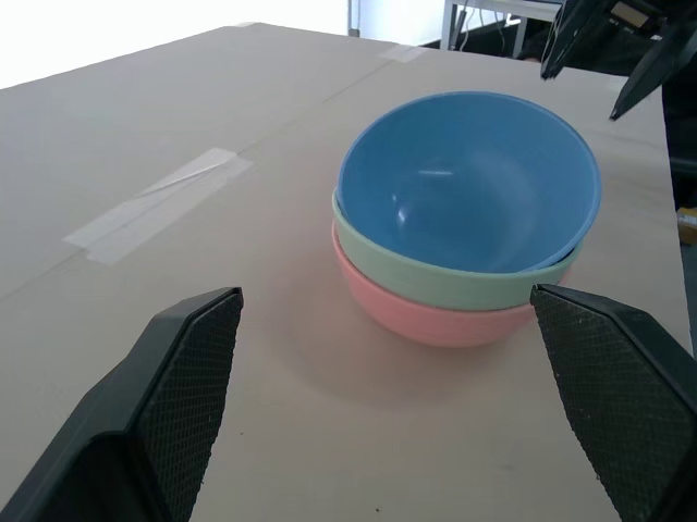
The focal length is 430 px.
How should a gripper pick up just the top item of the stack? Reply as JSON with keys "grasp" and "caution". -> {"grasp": "pinch the rim with one finger inside and one outside, then lift straight up", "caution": "lift slowly so the items underneath don't come up with it"}
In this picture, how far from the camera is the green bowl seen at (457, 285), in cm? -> 18.3 cm.
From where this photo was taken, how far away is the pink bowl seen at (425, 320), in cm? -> 20.4 cm.
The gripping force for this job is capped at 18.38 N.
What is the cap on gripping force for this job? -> 18.38 N
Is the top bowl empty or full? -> The top bowl is empty.
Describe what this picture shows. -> A robot gripper's two dark fingers are open in front of a stack of colored bowls on a covered table, with another dark gripper at the top right.
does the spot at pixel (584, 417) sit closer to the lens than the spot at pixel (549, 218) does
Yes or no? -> Yes.
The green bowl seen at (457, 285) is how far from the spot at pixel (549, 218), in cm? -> 8.9 cm.
